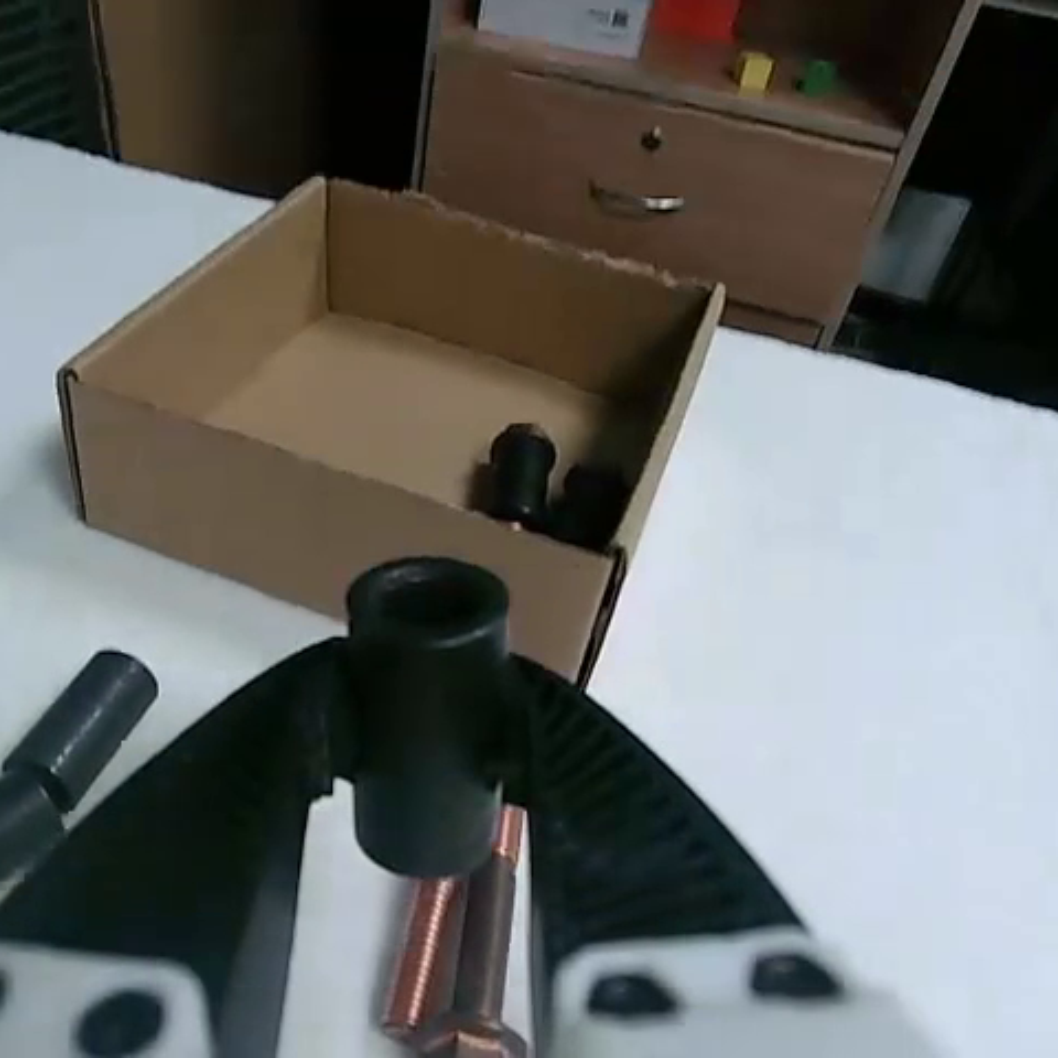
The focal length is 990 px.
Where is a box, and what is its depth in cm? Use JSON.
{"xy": [397, 397], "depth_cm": 35.7}
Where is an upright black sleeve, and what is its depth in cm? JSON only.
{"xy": [428, 664], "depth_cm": 11.6}
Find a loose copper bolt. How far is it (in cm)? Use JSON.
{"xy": [450, 951], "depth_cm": 20.1}
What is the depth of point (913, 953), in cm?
22.1
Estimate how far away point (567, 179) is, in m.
1.14
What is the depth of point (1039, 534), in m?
0.35
